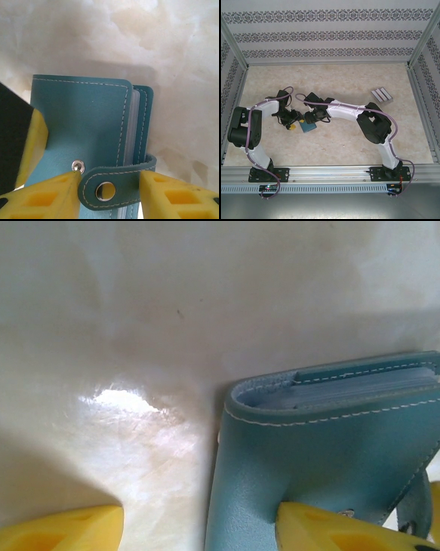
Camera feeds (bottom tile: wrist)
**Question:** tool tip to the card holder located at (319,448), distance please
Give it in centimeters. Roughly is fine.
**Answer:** 4 centimeters

